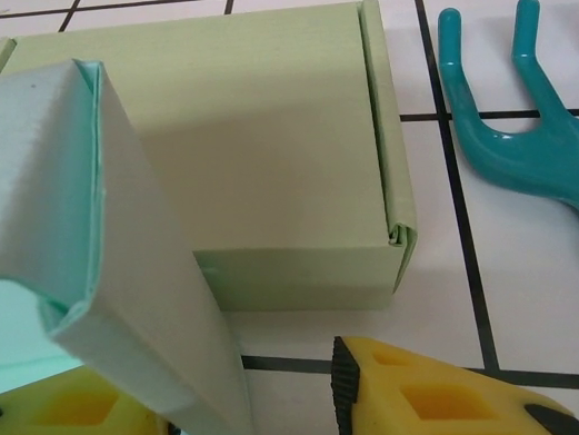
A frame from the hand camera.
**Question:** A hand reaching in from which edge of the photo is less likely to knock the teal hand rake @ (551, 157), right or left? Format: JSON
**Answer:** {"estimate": "left"}

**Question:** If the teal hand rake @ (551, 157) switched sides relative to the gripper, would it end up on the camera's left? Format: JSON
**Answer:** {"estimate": "yes"}

